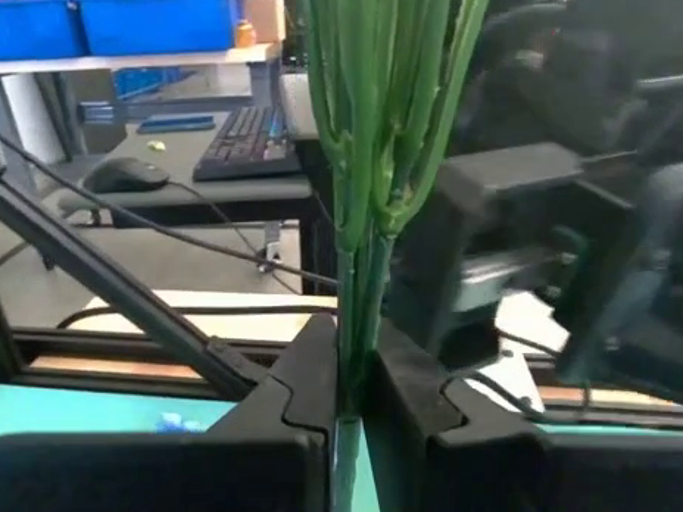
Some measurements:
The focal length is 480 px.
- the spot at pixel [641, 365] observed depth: 0.120 m
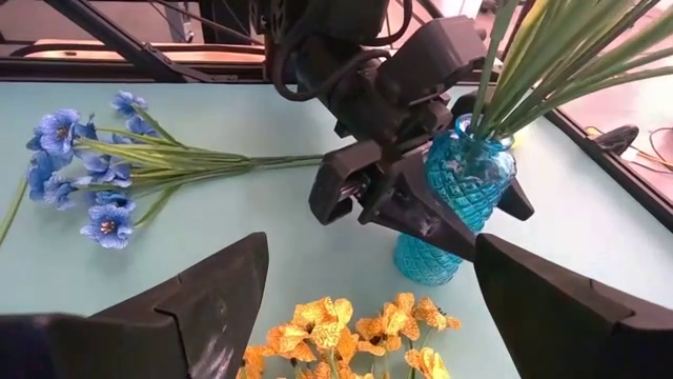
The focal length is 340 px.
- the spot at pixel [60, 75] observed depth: 0.413 m
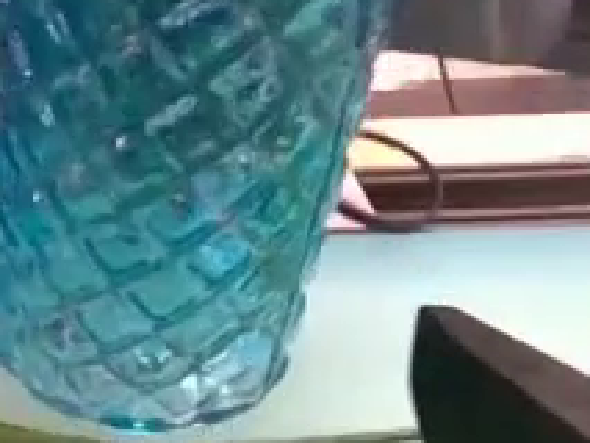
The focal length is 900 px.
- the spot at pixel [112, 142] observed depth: 0.115 m
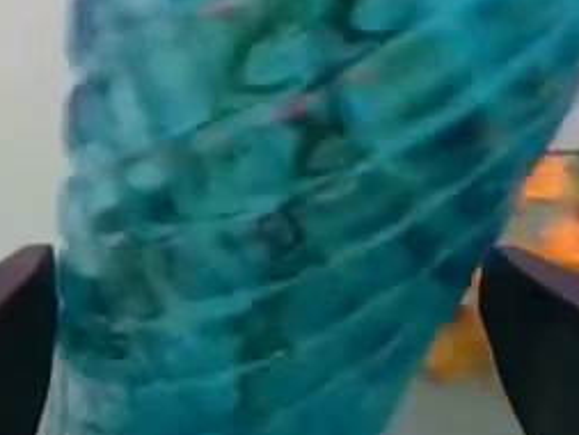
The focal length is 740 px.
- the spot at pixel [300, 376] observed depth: 0.094 m
